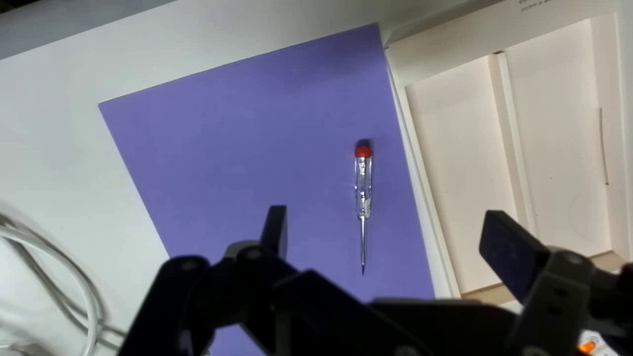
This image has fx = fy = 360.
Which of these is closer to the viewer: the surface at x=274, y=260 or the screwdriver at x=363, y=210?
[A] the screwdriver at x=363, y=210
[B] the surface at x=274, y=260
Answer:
B
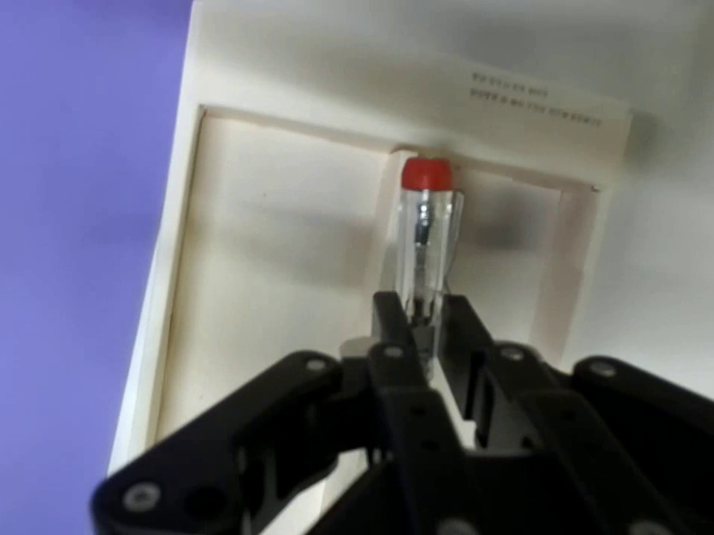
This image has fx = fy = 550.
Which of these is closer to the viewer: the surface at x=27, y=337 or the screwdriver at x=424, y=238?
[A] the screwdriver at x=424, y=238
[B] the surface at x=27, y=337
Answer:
A
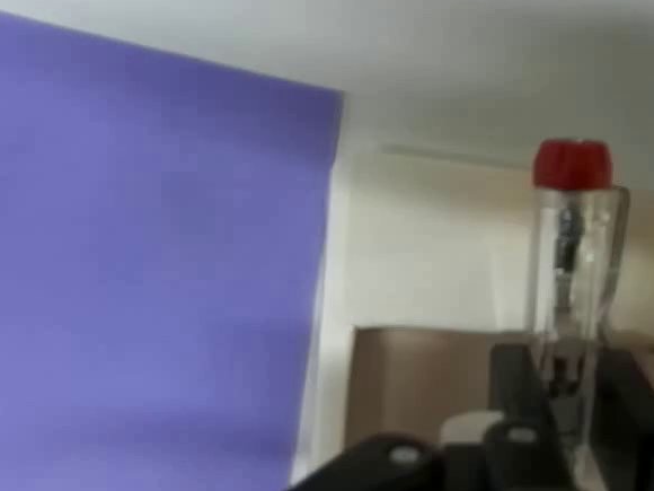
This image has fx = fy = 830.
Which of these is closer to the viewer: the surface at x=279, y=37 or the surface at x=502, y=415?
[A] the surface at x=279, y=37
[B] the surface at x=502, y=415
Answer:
B
